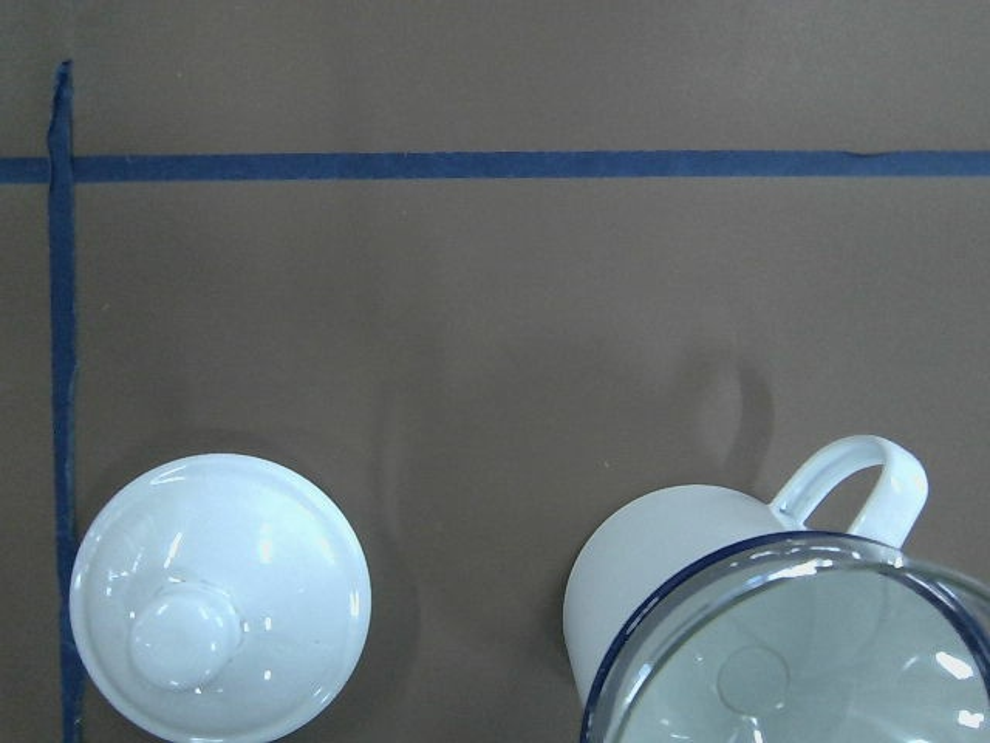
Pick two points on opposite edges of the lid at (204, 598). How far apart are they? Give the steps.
True size: about 10.5 cm
Edges: (70, 598), (368, 598)
Size in pixels = 368 - 70 = 298 px
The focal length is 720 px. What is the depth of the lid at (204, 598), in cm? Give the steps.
Depth = focal length * true size / size in pixels = 720 * 10.5 / 298 = 25.4 cm
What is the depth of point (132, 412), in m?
0.271
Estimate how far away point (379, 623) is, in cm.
27.6
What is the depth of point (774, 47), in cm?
26.7
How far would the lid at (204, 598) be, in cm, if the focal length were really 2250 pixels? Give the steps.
Depth = focal length * true size / size in pixels = 2250 * 10.5 / 298 = 79.3 cm
